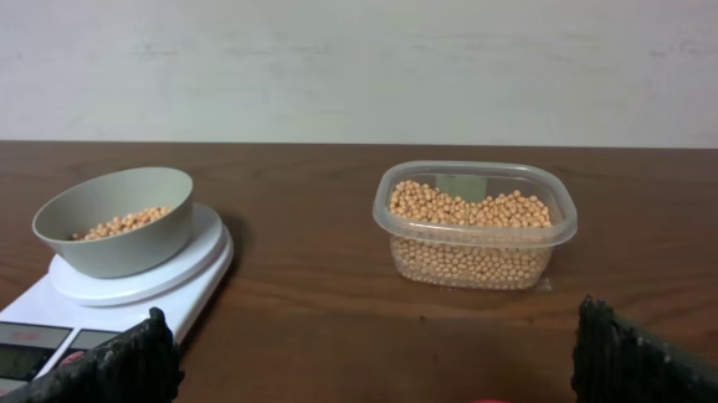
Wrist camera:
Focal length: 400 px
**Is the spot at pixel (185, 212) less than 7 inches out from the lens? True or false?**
False

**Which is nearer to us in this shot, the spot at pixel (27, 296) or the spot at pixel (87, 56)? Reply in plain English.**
Checking the spot at pixel (27, 296) against the spot at pixel (87, 56), the one with less depth is the spot at pixel (27, 296).

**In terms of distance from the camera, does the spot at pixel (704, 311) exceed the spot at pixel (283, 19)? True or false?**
False

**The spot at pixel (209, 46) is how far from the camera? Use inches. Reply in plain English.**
From where the picture was taken, the spot at pixel (209, 46) is about 22.9 inches away.

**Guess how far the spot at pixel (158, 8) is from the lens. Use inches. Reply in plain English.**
Along the camera's viewing axis, the spot at pixel (158, 8) is 22.3 inches out.

